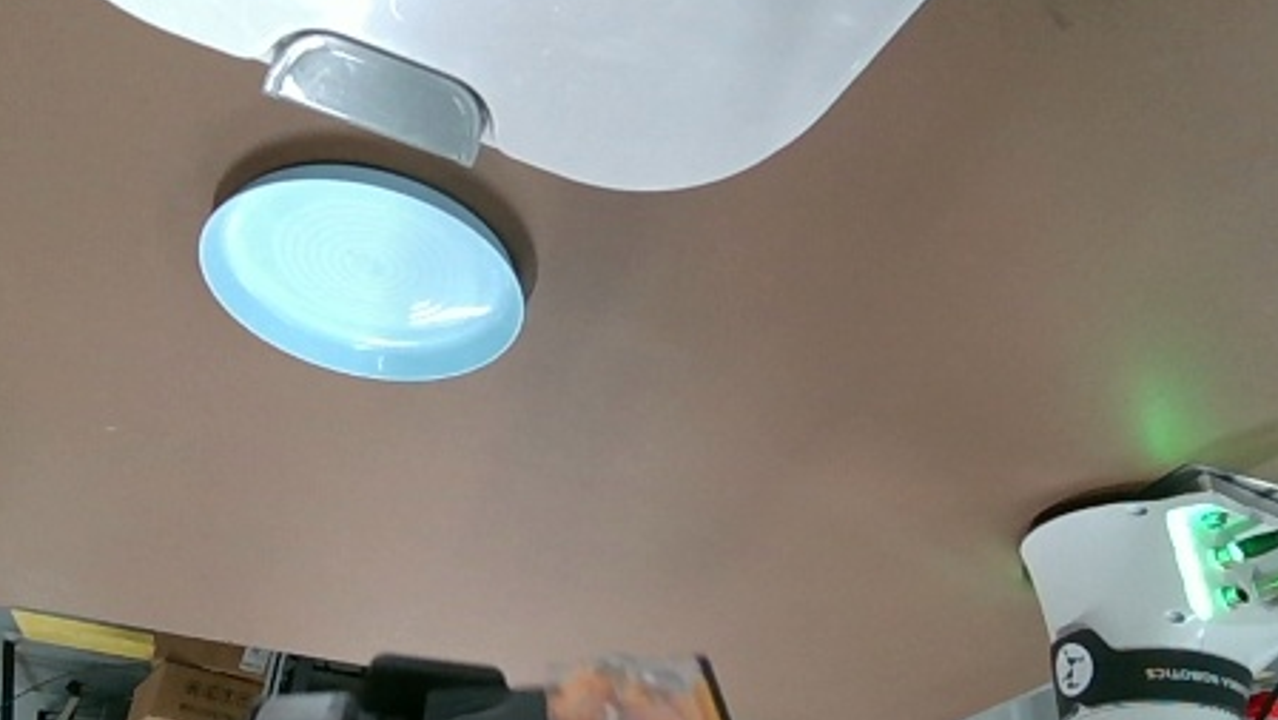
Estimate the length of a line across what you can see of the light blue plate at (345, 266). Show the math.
Actual size ≈ 18.3 cm
Edges: (209, 220), (519, 324)
Size in pixels = √((519 − 209)² + (324 − 220)²) = 327 px
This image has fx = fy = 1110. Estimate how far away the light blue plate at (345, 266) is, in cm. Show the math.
Distance = focal length × actual size ÷ size in pixels = 1110 × 18.3 ÷ 327 = 62.1 cm
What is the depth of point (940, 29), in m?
0.468
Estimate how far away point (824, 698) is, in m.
1.261
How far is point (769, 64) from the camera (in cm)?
30.2
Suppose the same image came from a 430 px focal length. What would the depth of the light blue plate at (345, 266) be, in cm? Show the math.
Distance = focal length × actual size ÷ size in pixels = 430 × 18.3 ÷ 327 = 24.1 cm
